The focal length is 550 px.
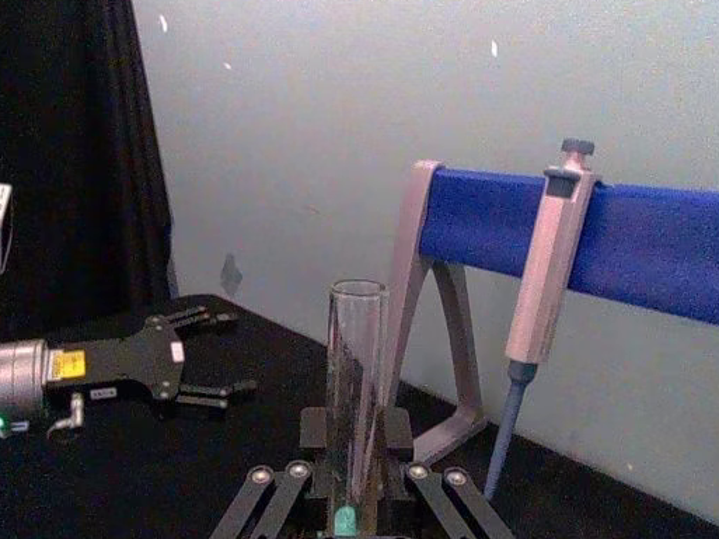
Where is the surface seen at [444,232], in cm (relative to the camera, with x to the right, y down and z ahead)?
(6.4, -2.8, 42.0)

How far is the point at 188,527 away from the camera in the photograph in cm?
43.1

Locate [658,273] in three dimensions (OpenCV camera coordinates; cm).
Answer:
(16.6, 0.2, 31.6)

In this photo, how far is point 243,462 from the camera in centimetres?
51.1

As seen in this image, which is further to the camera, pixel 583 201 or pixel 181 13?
pixel 181 13

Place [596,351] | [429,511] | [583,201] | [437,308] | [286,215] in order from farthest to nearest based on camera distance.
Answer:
[286,215], [437,308], [596,351], [583,201], [429,511]

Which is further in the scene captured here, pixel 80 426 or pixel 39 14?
pixel 39 14

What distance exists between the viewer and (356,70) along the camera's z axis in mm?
606

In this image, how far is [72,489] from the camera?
47.4 centimetres

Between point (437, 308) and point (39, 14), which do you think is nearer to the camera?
point (437, 308)

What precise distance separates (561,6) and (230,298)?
668 millimetres

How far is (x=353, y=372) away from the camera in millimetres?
142

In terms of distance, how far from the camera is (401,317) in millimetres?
439

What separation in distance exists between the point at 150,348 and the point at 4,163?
2.066 feet

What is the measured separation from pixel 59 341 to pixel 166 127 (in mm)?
402

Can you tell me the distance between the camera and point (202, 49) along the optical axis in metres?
0.805

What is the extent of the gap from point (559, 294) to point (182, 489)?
35.1 centimetres

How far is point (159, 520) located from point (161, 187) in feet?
2.237

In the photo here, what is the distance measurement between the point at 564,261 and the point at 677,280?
0.192ft

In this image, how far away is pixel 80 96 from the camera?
908 millimetres

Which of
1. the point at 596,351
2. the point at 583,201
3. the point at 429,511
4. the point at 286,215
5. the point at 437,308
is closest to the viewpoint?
the point at 429,511

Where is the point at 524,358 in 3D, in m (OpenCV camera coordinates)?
(0.099, 0.053, 0.340)

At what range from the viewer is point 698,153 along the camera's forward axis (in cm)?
40.0
